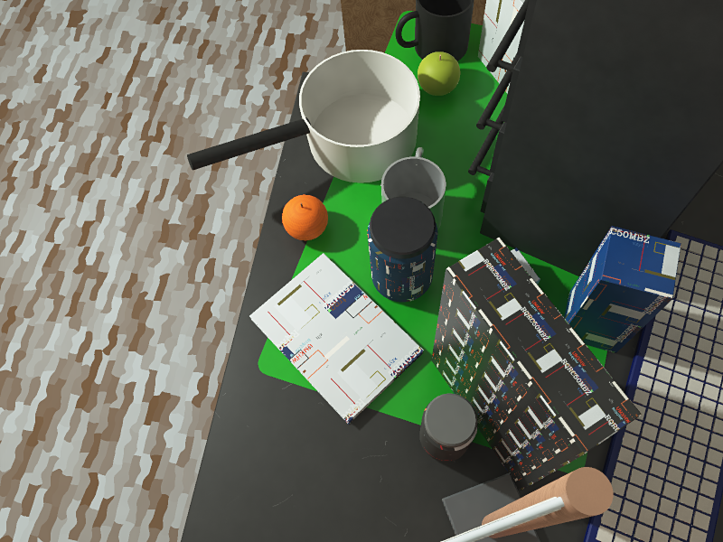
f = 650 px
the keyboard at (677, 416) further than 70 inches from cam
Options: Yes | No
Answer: No
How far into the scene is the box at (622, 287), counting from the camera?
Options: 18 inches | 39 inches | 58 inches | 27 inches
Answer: 27 inches
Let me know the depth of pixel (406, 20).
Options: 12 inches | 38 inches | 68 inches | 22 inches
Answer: 38 inches
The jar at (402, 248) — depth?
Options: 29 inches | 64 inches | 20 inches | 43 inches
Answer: 29 inches
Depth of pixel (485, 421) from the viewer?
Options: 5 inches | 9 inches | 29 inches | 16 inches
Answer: 29 inches
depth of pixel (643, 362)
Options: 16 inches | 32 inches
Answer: 32 inches
